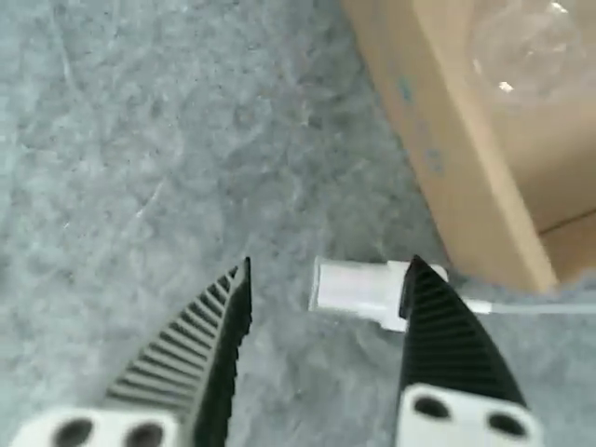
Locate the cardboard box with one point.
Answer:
(438,158)

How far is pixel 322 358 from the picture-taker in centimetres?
14.6

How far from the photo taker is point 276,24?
0.502 ft

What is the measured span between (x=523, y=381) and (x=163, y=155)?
5.82 inches

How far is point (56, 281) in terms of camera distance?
0.15 meters

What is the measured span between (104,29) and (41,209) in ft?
0.23

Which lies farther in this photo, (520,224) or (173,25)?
(173,25)

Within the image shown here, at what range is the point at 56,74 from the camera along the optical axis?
15.5 centimetres

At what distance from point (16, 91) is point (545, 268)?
0.18m

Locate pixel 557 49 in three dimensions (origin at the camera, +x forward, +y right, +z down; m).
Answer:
(0.151, 0.093, -0.064)

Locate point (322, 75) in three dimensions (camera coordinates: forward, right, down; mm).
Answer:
(151, 9, -55)

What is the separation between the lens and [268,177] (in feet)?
0.49

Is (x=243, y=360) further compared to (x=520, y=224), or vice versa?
(x=243, y=360)

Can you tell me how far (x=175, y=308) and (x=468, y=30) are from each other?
14.6cm

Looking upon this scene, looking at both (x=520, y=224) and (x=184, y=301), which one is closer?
(x=520, y=224)

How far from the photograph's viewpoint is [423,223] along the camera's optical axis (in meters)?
0.15

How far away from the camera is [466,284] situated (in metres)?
0.15

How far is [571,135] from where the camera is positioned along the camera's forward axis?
5.92 inches
